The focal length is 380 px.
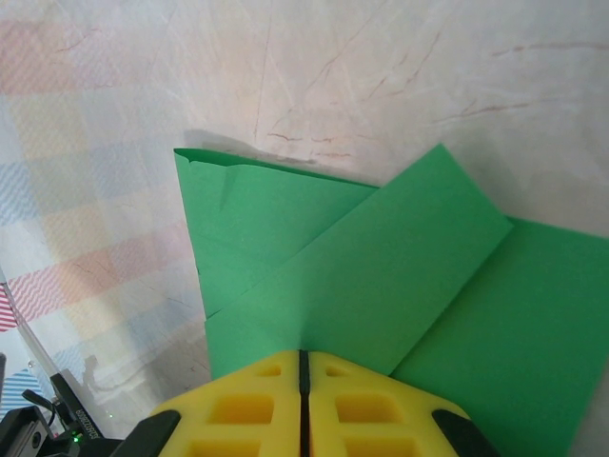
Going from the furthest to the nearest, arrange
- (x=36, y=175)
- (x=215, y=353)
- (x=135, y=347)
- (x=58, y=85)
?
(x=36, y=175) > (x=135, y=347) > (x=58, y=85) > (x=215, y=353)

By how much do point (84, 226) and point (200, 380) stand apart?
0.099m

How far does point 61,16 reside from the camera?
125 mm

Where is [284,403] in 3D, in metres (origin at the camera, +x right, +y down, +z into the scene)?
(-0.003, 0.030, 0.065)

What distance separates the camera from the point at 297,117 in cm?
7.1

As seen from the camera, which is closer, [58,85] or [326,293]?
[326,293]

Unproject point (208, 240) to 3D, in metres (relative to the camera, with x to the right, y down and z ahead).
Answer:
(-0.025, 0.003, 0.101)

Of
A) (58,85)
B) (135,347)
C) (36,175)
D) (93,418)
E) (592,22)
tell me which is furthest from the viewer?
(93,418)

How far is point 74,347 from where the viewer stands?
1.028 ft

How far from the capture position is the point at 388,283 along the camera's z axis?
6.7cm

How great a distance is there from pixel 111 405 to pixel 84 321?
77 mm

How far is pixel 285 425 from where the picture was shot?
5.9 cm

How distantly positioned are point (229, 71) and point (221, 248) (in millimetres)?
43

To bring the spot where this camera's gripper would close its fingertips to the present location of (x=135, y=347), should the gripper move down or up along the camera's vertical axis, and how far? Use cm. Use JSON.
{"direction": "down", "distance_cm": 2.6}

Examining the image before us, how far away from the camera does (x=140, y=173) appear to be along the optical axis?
124 mm

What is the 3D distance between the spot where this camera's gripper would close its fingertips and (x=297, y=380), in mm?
20

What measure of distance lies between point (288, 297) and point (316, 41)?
0.054m

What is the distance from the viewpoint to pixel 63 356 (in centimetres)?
36.9

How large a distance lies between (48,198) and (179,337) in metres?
0.133

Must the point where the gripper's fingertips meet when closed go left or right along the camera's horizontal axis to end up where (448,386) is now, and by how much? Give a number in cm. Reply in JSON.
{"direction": "right", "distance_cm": 2.5}

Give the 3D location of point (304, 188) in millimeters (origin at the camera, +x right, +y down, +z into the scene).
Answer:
(1, -8, 73)

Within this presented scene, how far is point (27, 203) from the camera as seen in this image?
0.255 meters

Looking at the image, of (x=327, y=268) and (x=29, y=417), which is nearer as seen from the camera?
(x=327, y=268)

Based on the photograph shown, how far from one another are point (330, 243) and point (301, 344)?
3.1 cm

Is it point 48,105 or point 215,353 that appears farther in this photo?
point 48,105

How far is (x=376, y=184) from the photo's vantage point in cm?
6.4

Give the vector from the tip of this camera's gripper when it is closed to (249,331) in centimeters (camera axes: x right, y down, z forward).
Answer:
(-1.5, -0.7, 1.1)
